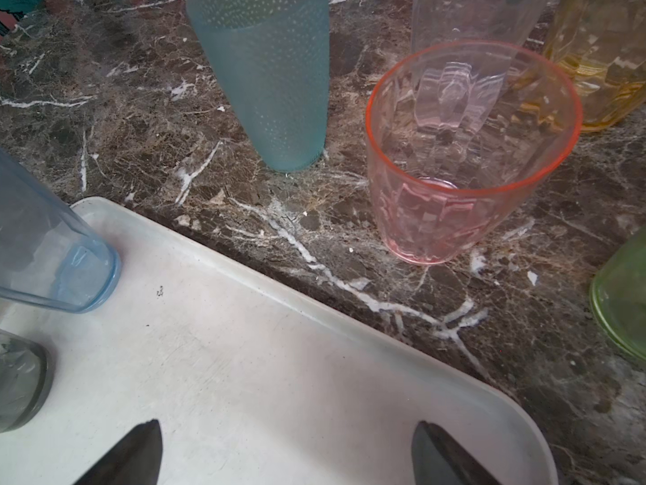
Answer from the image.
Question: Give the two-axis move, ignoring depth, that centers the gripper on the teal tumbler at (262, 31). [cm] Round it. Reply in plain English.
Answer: 1 centimetre to the left and 12 centimetres up in the tool frame.

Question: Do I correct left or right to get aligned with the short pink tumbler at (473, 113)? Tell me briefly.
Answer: From what I can see, right.

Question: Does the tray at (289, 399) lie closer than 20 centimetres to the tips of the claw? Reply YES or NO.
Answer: YES.

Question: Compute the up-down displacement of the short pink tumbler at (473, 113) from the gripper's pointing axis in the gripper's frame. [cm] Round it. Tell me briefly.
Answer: 8 centimetres up in the tool frame.

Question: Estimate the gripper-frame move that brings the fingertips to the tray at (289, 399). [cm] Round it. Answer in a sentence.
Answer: The hand-frame displacement from the fingertips to the tray at (289, 399) is 1 centimetre right, 6 centimetres down and 7 centimetres forward.

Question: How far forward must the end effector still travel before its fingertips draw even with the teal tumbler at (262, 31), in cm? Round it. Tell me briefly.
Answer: Around 12 centimetres forward.

